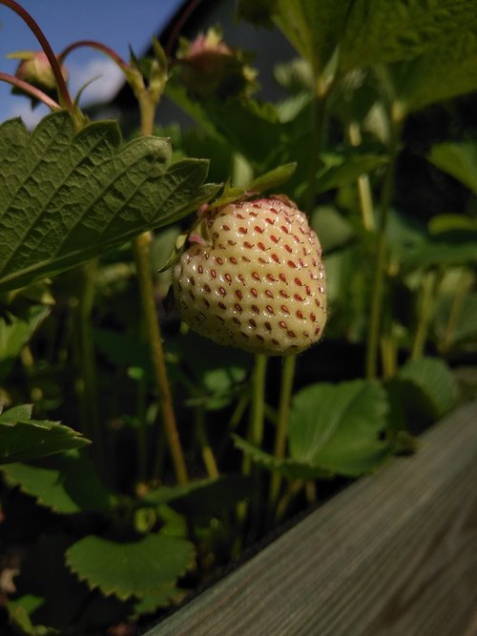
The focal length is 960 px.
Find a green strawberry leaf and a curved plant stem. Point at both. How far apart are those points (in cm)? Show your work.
Green strawberry leaf: pixel (331, 432), depth ≈ 31.0 cm
Curved plant stem: pixel (381, 257), depth ≈ 33.2 cm
Offset in the image plane ≈ 6.1 cm
Depth offset = 33.2 − 31.0 = 2.2 cm
Distance = √(offset in the image plane² + depth offset²) = √(6.1² + 2.2²) = 6.5 cm
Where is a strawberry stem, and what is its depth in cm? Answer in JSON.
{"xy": [153, 313], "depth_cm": 23.7}
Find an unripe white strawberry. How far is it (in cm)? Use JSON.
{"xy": [253, 278], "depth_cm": 20.4}
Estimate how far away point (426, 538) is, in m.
0.288
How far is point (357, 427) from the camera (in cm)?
30.2
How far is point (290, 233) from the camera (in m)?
0.207
